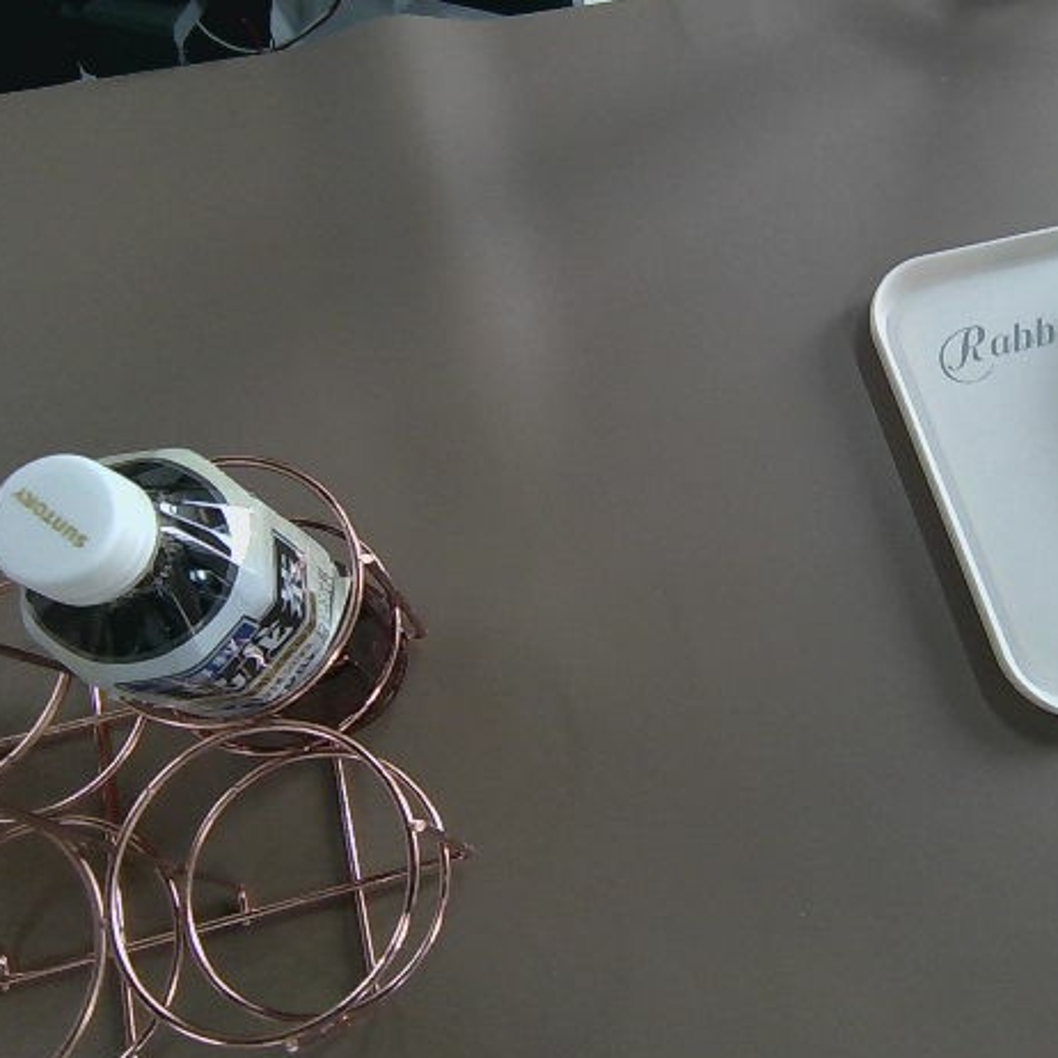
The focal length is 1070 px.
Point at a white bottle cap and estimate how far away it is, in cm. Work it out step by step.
Position in the image: (69, 525)
Endpoints: (40, 594), (104, 467)
Apparent size = sqrt((104 - 40)**2 + (594 - 467)**2) = 142 px
Physical size ~ 3.0 cm
Depth = focal length * physical size / apparent size = 1070 * 3.0 / 142 = 22.6 cm
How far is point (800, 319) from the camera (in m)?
0.497
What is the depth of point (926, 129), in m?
0.537
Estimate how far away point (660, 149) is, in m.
0.527
